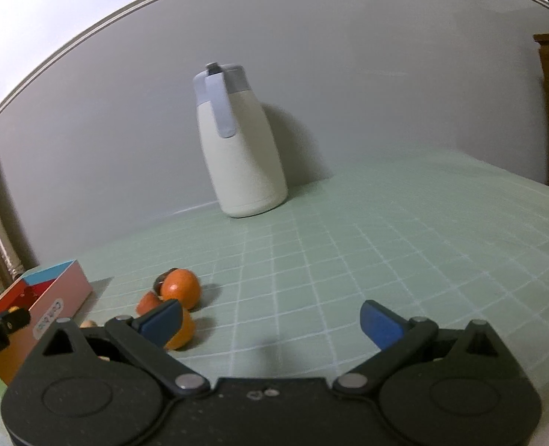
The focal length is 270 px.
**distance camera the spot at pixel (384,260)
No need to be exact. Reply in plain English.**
The camera is separated from the spot at pixel (384,260) by 26 centimetres.

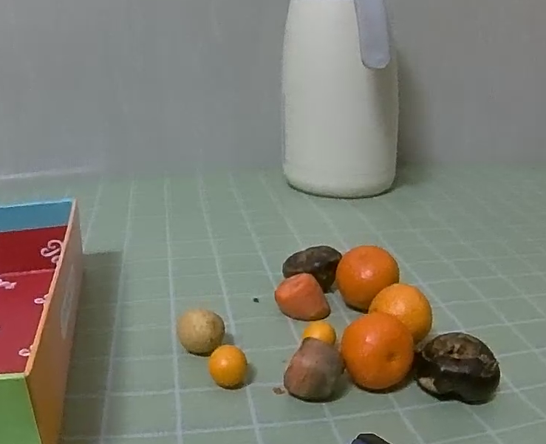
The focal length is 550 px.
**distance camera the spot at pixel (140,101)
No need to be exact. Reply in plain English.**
The camera is separated from the spot at pixel (140,101) by 66 centimetres.

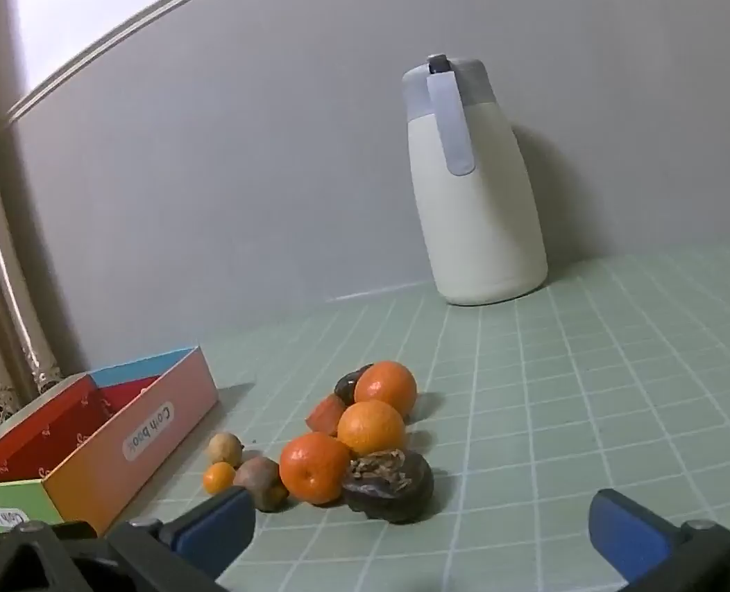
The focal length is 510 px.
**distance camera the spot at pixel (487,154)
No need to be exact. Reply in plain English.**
The camera is separated from the spot at pixel (487,154) by 51 centimetres.

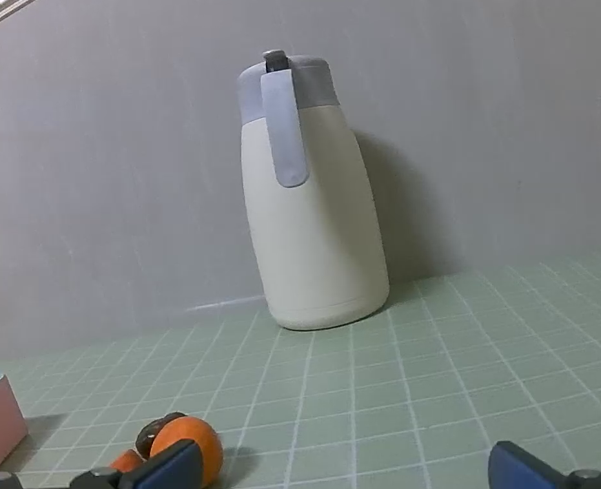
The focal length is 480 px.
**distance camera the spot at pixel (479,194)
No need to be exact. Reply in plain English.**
The camera is separated from the spot at pixel (479,194) by 56 centimetres.

